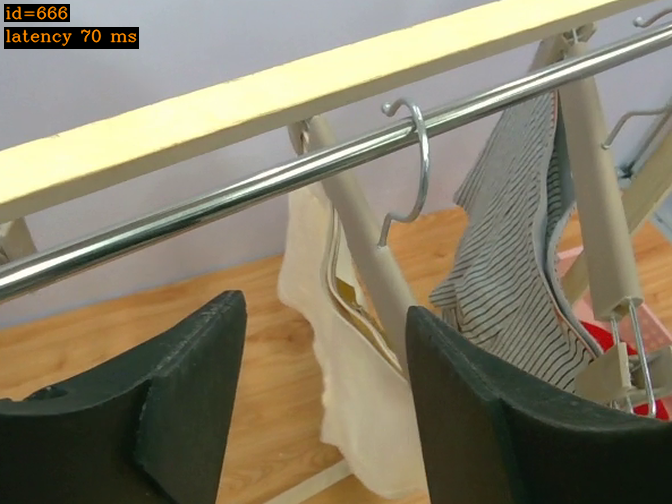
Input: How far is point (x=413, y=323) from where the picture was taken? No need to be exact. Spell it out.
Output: fourteen centimetres
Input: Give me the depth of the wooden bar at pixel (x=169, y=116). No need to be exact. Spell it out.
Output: twelve centimetres
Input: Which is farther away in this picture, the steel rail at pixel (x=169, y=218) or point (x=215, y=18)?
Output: point (x=215, y=18)
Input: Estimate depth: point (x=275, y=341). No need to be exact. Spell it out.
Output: seventy-two centimetres
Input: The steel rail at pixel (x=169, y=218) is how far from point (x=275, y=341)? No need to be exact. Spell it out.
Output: sixty centimetres
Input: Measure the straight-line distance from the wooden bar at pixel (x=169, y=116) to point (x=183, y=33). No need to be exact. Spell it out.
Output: forty-two centimetres
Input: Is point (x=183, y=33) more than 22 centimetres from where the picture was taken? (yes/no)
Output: yes
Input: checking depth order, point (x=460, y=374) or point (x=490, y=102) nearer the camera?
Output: point (x=460, y=374)
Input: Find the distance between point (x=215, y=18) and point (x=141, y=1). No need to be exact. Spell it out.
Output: seven centimetres
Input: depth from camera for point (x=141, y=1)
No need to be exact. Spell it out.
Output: forty-four centimetres
